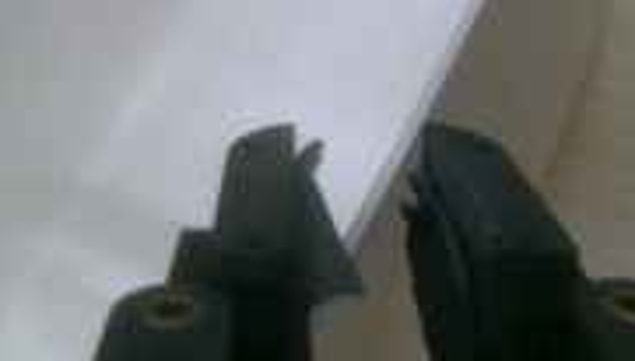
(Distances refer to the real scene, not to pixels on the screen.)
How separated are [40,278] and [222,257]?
207 millimetres

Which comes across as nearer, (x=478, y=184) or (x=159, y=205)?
(x=478, y=184)

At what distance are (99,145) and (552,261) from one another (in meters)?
0.230

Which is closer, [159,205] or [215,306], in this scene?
[215,306]

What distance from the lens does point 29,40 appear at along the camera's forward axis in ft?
0.821

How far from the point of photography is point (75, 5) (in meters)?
0.260

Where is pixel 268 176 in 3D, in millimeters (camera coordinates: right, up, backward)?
(-6, 1, -89)

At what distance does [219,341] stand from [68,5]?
0.724 feet

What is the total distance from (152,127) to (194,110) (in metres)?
0.017

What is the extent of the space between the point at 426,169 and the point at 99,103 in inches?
8.18

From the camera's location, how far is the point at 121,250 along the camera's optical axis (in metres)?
0.262

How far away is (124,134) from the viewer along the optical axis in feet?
0.917

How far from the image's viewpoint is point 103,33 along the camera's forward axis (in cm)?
27.3

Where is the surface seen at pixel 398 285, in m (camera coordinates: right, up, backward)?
(0.012, -0.015, -0.112)

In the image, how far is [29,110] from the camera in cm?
25.8

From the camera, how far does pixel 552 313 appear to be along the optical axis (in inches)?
2.89

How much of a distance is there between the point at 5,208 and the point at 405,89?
0.475ft

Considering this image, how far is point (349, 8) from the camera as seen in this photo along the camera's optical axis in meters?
0.286

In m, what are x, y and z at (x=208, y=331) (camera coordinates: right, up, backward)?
(-0.009, -0.013, -0.067)

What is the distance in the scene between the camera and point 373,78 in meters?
0.272
